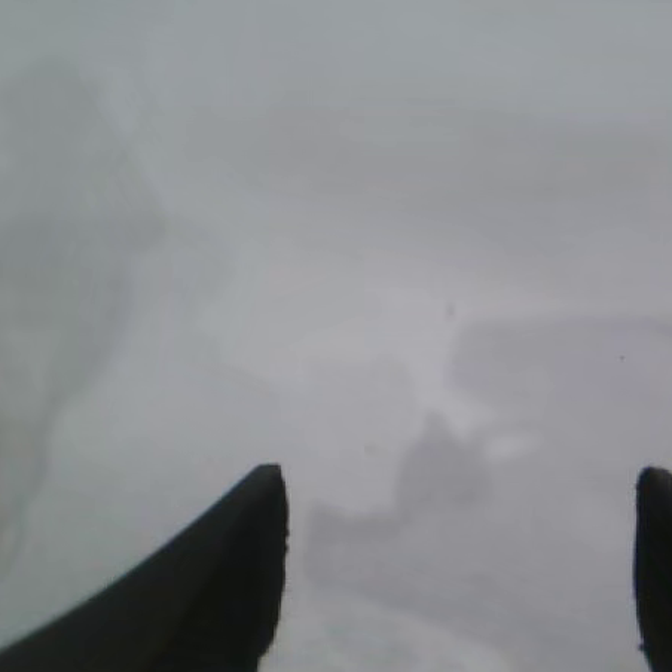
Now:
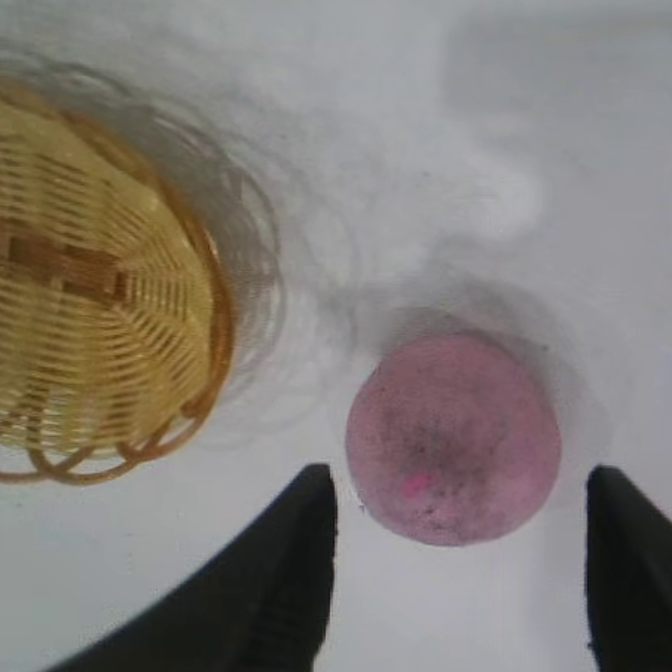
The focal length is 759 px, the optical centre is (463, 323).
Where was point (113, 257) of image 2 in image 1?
out of view
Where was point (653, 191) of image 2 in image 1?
[614, 665]
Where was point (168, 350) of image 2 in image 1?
out of view
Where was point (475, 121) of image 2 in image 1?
[432, 603]
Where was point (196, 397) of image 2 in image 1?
out of view
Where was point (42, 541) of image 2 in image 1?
out of view
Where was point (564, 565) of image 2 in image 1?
out of view
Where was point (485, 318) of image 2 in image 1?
out of view
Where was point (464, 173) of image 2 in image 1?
[426, 657]
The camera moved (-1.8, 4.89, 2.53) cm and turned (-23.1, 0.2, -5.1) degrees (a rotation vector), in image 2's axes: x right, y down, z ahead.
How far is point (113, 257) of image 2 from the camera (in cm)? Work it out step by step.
Match in image 1: out of view, so can't triangulate
Depth: about 24.3 cm
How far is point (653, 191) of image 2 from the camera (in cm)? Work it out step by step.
Match in image 1: (614, 665)
Lens distortion: small
With the camera's turn undone = (614, 665) rotated by (23.1, -0.2, 5.1) degrees = (582, 349)
Disparity in y = 349 - 191 = 158 px
Pixels from centre = 349 - 323 = 26 px
Depth = (focal length * move down - pixels from centre * move ahead) / disparity = (759 * 4.89 - 26 * 2.53) / 158 = (3711.51 - 65.78) / 158 = 3645.73 / 158 = 23.1 cm
